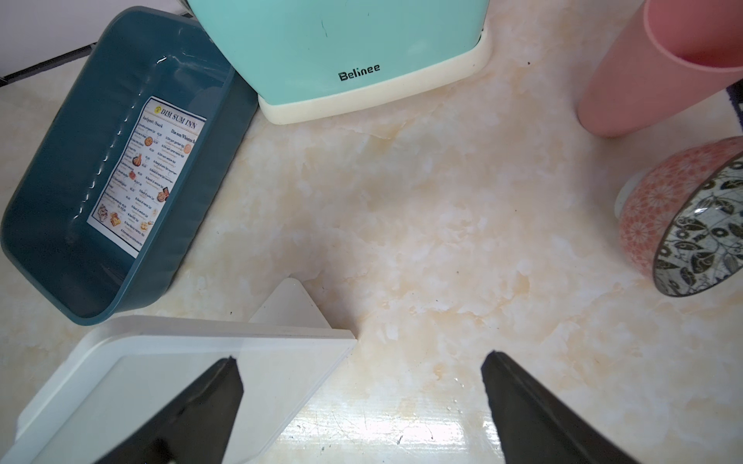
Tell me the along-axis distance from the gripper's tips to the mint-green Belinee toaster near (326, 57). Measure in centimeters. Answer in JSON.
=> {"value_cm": 23.3}
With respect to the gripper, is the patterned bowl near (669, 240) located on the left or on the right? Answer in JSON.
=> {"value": "right"}
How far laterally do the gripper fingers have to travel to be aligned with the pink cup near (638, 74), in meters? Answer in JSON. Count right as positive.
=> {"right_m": 0.201}
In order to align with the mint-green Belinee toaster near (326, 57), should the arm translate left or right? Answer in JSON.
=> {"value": "left"}
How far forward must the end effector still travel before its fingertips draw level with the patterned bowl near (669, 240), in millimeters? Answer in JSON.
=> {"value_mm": 89}
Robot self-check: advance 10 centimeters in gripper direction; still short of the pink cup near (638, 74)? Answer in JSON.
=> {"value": true}
